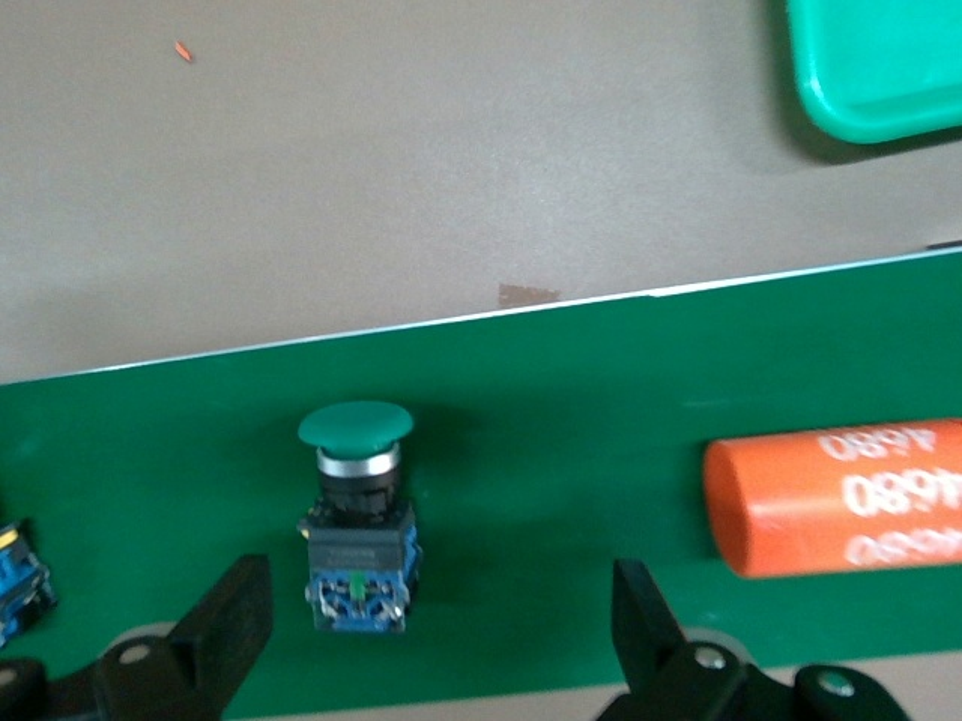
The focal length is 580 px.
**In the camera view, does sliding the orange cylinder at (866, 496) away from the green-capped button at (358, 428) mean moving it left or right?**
right

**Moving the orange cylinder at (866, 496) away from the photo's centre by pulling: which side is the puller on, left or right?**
right

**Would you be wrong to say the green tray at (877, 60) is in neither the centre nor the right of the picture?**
yes

